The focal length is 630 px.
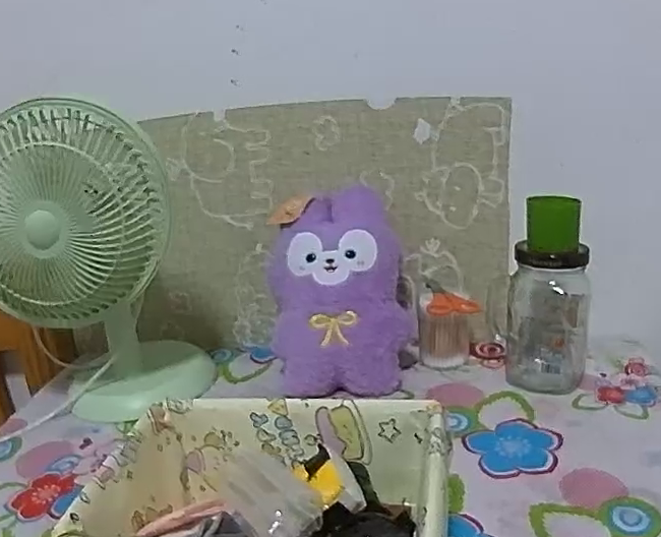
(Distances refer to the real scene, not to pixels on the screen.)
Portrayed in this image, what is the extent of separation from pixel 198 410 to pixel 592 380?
40.2cm

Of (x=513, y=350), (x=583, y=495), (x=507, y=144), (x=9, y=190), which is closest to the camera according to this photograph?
(x=583, y=495)

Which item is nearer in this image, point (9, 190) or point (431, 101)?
point (9, 190)

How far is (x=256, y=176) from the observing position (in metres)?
0.713

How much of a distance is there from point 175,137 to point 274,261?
0.203 meters

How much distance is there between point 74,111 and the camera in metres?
0.499

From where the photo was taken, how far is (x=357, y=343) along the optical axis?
0.598 m

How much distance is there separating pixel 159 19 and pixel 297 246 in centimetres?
32.3

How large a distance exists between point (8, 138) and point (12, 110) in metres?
0.025

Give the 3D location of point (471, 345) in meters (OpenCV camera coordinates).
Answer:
(0.161, 0.087, 0.699)

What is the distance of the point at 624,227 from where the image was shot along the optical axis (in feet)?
2.171

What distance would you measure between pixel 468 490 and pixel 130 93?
57.7 cm

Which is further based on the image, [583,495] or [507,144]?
[507,144]

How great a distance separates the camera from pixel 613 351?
661mm

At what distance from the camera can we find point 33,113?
49.5 cm

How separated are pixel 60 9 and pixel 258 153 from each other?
0.327 metres

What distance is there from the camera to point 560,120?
646 mm

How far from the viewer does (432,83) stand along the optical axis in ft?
2.158

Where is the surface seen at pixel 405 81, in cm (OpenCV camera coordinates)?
(7.6, -20.6, 66.2)

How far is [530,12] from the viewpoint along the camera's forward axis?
0.620 meters

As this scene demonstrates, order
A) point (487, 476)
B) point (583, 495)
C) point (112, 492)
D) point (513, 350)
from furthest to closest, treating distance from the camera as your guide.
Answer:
point (513, 350), point (487, 476), point (583, 495), point (112, 492)

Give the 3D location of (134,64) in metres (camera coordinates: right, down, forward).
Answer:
(-0.235, -0.248, 0.696)

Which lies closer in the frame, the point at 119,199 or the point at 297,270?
the point at 119,199
